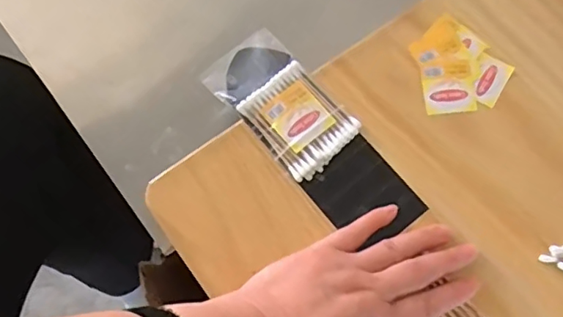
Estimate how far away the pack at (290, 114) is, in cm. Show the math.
Edge pixels: (231, 50), (333, 157)
Physical span ≈ 10.9 cm
Span in pixels = √((333 - 231)² + (157 - 50)²) = 148 px
Focal length ≈ 560 px
Depth = focal length · physical span / span in pixels = 560 · 10.9 / 148 = 41.2 cm
